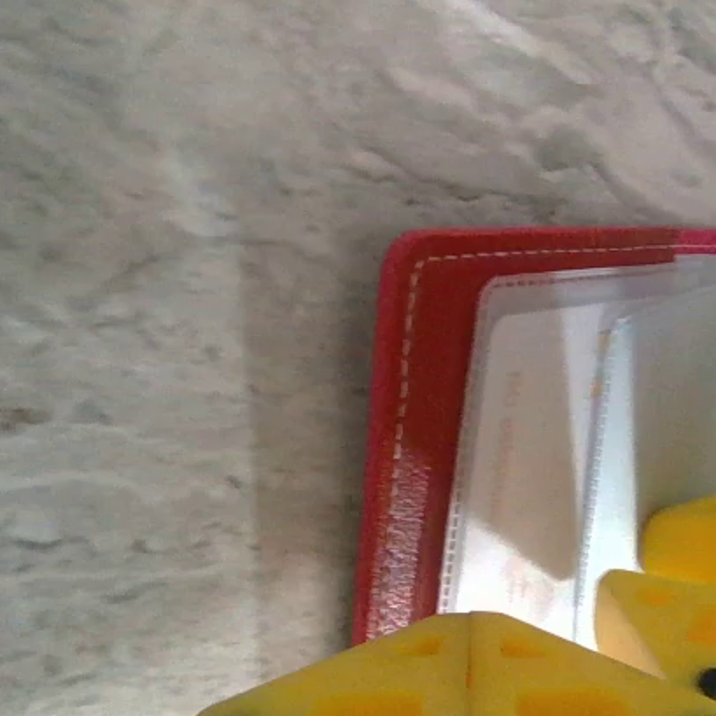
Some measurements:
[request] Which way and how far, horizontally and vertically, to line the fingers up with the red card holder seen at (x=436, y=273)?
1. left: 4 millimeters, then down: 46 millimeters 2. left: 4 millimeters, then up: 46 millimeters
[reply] 2.
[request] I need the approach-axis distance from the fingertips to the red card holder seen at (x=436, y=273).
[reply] 21 millimeters
